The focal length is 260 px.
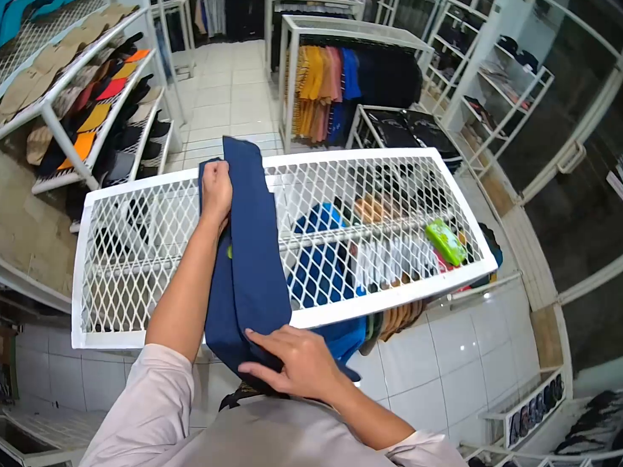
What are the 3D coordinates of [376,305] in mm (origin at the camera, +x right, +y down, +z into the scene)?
(121, 132, 461)

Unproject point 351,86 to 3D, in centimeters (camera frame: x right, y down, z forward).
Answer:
(26.6, -92.2, 143.5)

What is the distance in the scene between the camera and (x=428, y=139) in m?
1.366

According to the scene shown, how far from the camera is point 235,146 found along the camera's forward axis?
19.19 inches

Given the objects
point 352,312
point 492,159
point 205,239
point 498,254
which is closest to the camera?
point 205,239

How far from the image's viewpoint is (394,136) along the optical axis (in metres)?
1.334

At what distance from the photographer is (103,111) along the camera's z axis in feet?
1.960

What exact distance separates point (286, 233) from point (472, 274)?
0.430m

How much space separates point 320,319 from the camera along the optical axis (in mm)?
434

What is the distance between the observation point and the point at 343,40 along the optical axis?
1329 mm

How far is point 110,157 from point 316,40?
1319mm

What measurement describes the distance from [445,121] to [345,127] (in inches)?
42.44

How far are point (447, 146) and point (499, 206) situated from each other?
1.097m

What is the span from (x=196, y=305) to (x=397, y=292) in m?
0.357

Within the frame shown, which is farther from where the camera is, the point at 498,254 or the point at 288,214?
the point at 498,254

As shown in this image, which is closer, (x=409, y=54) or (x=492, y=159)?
(x=409, y=54)

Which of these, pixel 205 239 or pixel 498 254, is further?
pixel 498 254

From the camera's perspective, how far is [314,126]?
5.940ft

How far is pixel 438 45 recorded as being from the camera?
6.575 ft

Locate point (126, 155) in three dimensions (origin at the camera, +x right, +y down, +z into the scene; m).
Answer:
(-0.773, -0.336, 0.861)

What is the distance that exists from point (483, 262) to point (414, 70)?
5.149 ft

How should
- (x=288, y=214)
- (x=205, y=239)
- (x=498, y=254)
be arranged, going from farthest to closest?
(x=498, y=254)
(x=288, y=214)
(x=205, y=239)

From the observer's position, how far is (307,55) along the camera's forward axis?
1.350 metres
